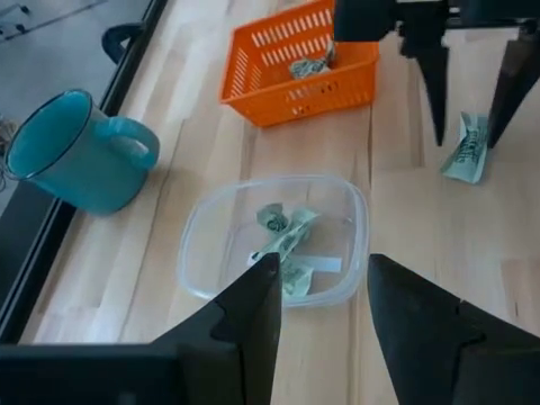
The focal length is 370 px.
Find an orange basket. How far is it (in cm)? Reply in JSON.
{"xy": [275, 99], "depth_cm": 33.6}
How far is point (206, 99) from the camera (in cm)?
45.0
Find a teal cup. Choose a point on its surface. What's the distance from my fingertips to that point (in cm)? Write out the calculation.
Where the fingertips would meet: pixel (326, 270), depth ≈ 11.0 cm
Teal cup: pixel (84, 153), depth ≈ 34.8 cm
Forward = object depth - fingertip depth = 34.8 - 11.0 = 23.8 cm
Right of the fingertips ≈ -20.9 cm
Down from the fingertips ≈ -7.0 cm
Total distance = sqrt(forward^2 + right^2 + down^2) = sqrt(23.8^2 + (-20.9)^2 + (-7.0)^2) = 32.4 cm
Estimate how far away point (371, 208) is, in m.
0.296
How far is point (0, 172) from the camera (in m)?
2.369
